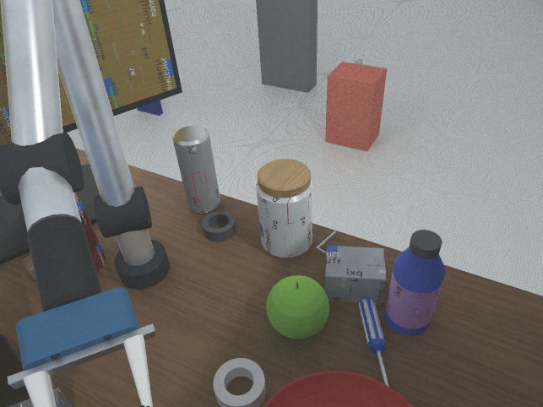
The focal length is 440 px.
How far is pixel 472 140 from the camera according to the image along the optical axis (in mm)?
2326

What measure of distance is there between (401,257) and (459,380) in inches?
5.75

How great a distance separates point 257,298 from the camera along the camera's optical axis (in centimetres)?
57.4

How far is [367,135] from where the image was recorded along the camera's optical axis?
224.1cm

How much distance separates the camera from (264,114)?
8.745ft

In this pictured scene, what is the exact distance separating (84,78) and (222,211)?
288 millimetres

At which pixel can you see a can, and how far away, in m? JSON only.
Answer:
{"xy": [197, 168], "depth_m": 0.650}

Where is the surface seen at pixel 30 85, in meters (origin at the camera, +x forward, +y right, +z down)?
(0.372, -0.202, -0.099)

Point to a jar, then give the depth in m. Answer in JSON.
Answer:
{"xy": [285, 207], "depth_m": 0.560}

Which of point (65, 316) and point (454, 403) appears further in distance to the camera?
point (454, 403)

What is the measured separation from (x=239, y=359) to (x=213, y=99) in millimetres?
2537

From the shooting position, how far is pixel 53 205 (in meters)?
0.344

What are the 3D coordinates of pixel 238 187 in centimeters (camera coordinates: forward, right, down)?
(213.5, -15.9, -7.9)

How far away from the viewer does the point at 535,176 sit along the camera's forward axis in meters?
2.074

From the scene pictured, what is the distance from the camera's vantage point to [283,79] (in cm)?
287.6

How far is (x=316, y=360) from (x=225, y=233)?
234 millimetres

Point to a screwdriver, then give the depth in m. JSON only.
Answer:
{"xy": [373, 331], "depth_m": 0.506}

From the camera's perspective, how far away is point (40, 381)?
0.276m
